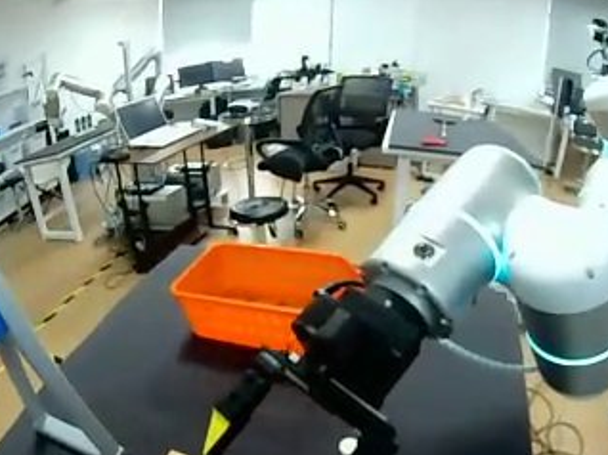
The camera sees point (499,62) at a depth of 4.318 m.
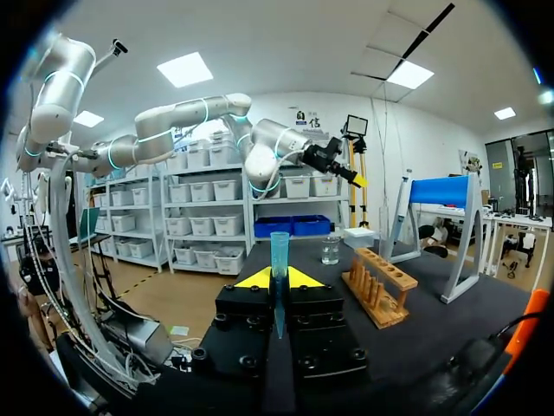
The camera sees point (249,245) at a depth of 2.047 m.
